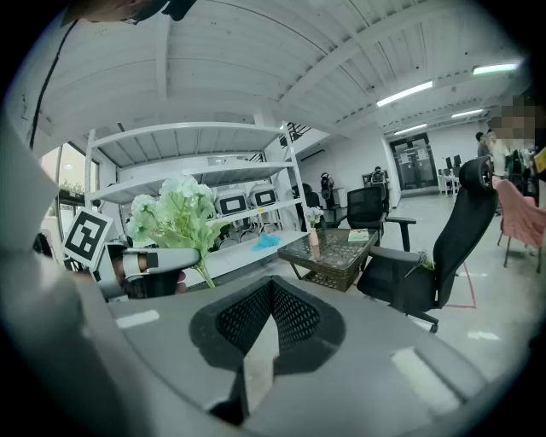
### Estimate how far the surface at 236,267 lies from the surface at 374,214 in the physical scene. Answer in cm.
About 165.0 centimetres apart.

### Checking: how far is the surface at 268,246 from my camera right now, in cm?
I'd estimate 126.7 centimetres.

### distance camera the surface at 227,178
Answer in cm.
Somewhere near 142.1 centimetres.

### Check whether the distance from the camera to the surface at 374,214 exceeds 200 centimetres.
no

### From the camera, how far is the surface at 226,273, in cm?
Close to 90.5 centimetres.

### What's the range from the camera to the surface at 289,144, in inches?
Approximately 56.4 inches.

